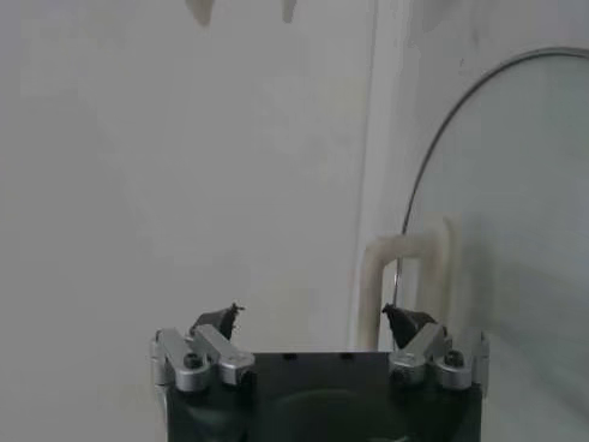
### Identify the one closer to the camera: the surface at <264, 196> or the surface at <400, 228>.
surface at <400, 228>

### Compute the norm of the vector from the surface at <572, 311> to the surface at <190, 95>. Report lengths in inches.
19.2

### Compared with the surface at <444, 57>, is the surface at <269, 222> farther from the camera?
Yes.

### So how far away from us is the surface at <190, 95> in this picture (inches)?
20.6

